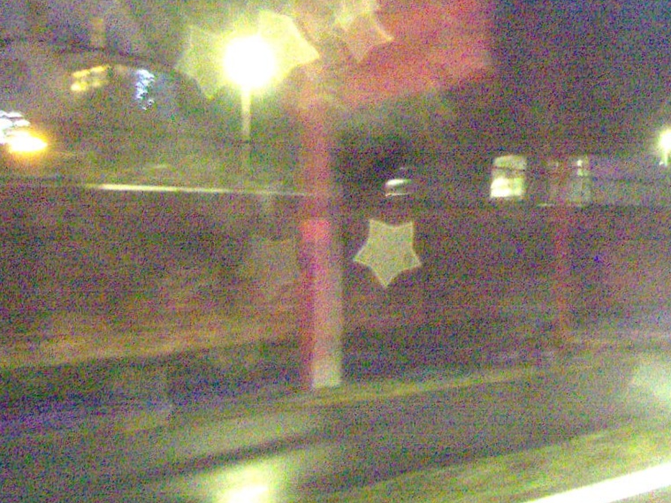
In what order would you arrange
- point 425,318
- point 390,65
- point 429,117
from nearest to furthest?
point 390,65
point 425,318
point 429,117

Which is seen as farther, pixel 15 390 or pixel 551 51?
pixel 551 51

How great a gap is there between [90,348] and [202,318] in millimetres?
2220

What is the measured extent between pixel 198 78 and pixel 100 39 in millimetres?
8476

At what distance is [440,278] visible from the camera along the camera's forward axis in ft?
68.7

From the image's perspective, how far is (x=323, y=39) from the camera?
345 inches

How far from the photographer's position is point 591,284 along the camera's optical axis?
88.8 ft

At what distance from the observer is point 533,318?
70.4ft

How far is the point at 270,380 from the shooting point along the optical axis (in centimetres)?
1071

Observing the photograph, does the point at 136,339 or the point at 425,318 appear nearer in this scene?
the point at 136,339

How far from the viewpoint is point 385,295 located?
19286mm

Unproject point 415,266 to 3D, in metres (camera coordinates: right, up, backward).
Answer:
(1.88, -0.34, -20.23)

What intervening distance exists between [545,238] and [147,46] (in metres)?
27.1

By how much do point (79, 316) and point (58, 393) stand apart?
11.6 ft

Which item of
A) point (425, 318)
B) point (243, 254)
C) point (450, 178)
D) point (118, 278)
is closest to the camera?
point (118, 278)

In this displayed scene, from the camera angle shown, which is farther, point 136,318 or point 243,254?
point 243,254

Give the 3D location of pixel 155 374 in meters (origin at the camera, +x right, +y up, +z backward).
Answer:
(-2.37, -1.56, -11.99)

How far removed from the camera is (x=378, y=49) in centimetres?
839

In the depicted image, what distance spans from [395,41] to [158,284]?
7.83 m

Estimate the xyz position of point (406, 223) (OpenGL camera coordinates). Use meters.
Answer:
(1.64, 0.63, -20.10)

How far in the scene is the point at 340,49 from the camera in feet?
29.5

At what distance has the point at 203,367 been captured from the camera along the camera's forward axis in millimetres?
12431

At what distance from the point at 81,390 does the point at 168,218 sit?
201 inches
